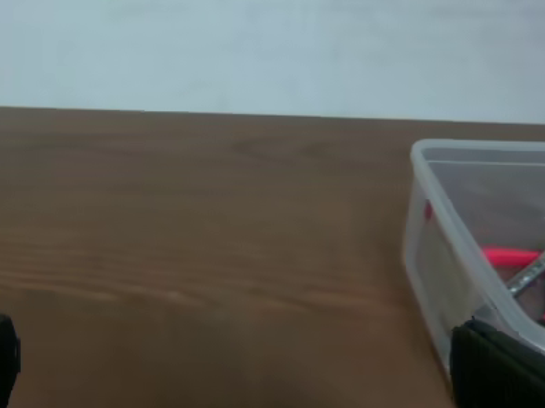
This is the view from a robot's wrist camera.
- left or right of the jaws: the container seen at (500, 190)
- right
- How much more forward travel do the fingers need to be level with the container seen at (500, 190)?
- roughly 232 millimetres
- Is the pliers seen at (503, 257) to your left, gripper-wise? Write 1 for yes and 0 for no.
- 0
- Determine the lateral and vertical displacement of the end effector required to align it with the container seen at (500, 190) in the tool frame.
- right: 202 millimetres and down: 82 millimetres
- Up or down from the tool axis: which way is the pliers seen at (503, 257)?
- down
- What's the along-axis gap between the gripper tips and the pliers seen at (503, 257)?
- roughly 221 millimetres
